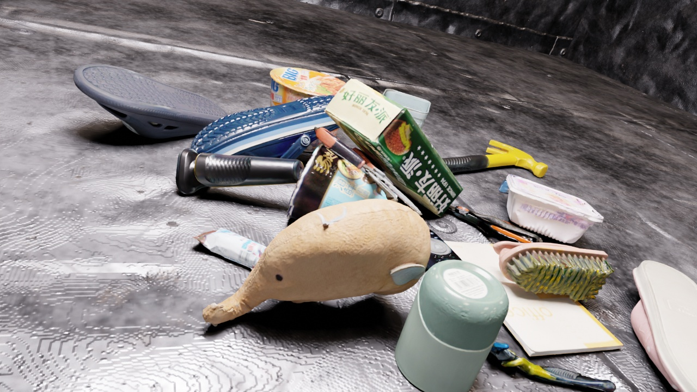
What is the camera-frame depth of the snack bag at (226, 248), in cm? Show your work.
Edges: (196, 236), (257, 262)
True size across the view: about 7.5 cm
Size in the image = sqrt((257 - 196)^2 + (262 - 236)^2) = 66 px
Focal length: about 500 px
Distance = focal length * true size / size in the image = 500 * 7.5 / 66 = 56.8 cm
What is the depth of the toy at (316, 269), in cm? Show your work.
Edges: (203, 310), (424, 271)
True size across the view: about 21.6 cm
Size in the image = sqrt((424 - 203)^2 + (310 - 271)^2) = 224 px
Distance = focal length * true size / size in the image = 500 * 21.6 / 224 = 48.2 cm
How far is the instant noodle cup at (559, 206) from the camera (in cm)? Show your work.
Edges: (506, 182), (603, 219)
True size across the view: about 16.6 cm
Size in the image = sqrt((603 - 506)^2 + (219 - 182)^2) = 104 px
Distance = focal length * true size / size in the image = 500 * 16.6 / 104 = 79.8 cm
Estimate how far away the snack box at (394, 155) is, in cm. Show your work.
Edges: (342, 87), (453, 201)
True size across the view: about 23.2 cm
Size in the image = sqrt((453 - 342)^2 + (201 - 87)^2) = 159 px
Distance = focal length * true size / size in the image = 500 * 23.2 / 159 = 73.0 cm
